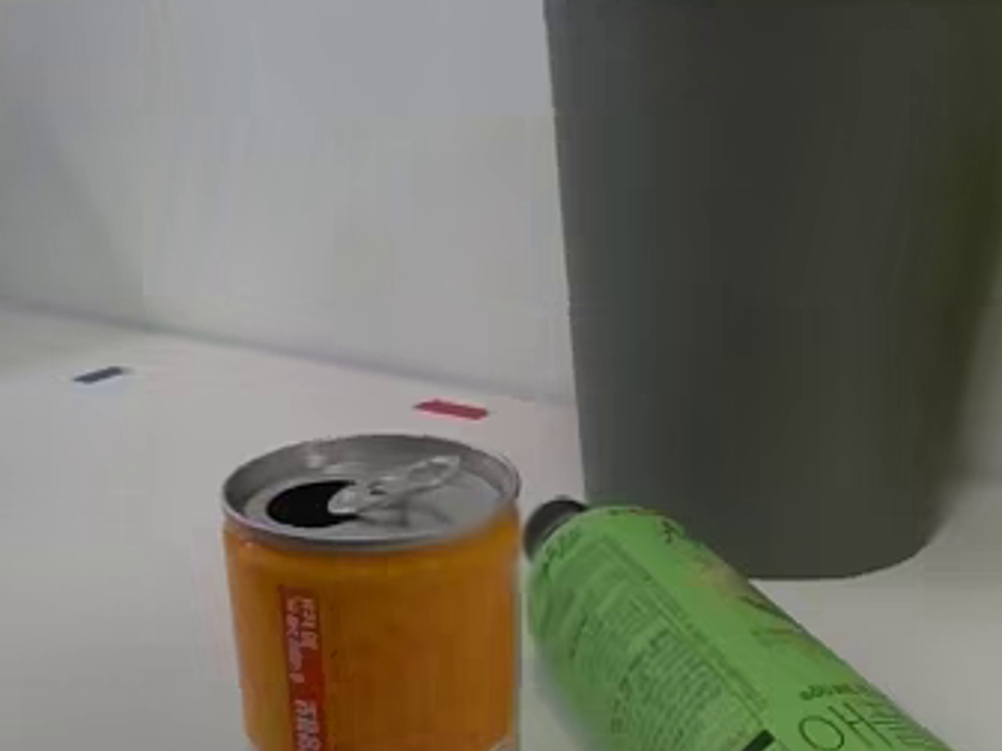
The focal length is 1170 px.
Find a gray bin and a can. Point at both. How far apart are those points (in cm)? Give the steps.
Gray bin: pixel (779, 254), depth ≈ 41.9 cm
Can: pixel (377, 627), depth ≈ 18.7 cm
Difference in the image plane ≈ 16.3 cm
Depth difference = 41.9 - 18.7 = 23.2 cm
Distance = sqrt(difference in the image plane^2 + depth difference^2) = sqrt(16.3^2 + 23.2^2) = 28.4 cm
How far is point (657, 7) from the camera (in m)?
0.395
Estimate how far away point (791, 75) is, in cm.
38.9
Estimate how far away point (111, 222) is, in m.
0.866
